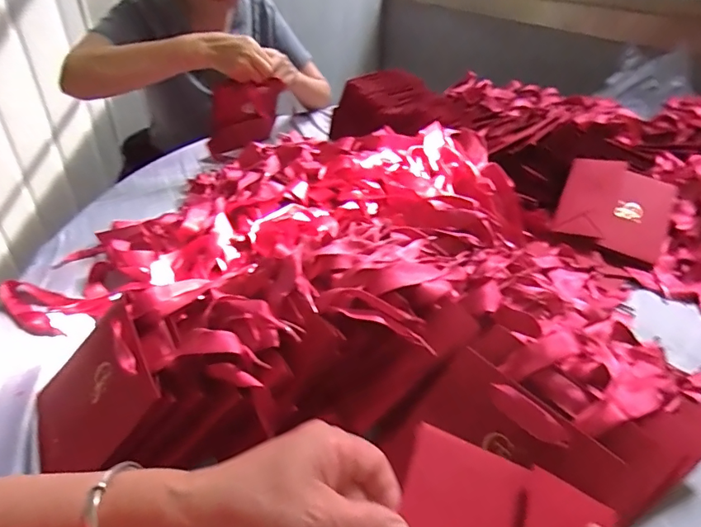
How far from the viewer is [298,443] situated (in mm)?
266

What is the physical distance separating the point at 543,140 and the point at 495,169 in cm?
23.0

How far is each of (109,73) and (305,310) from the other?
1.974ft

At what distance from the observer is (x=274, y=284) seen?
423 millimetres

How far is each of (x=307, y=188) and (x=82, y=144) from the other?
1109mm

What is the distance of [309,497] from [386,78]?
79.8 centimetres

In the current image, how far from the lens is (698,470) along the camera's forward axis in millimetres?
413

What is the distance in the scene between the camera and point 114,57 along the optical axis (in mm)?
749

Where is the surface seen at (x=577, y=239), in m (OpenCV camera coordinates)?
(0.315, -0.034, 0.658)

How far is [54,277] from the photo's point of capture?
59.9 centimetres

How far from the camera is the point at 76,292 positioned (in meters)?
0.572

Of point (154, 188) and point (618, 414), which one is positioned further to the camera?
point (154, 188)

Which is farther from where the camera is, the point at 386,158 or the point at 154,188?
the point at 154,188

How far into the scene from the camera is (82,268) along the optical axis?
2.004 ft

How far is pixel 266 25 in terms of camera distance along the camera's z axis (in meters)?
1.114

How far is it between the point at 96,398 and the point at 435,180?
42.9 cm

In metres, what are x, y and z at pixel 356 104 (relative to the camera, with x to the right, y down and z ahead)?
(0.011, -0.299, 0.896)

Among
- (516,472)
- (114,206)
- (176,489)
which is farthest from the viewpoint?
(114,206)

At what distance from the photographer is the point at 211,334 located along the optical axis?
0.356 meters

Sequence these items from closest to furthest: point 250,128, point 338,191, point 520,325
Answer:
point 520,325
point 338,191
point 250,128

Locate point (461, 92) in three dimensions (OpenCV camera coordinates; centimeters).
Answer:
(22.6, -34.7, 96.7)

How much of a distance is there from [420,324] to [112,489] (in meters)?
0.255

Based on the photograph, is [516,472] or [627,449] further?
[627,449]
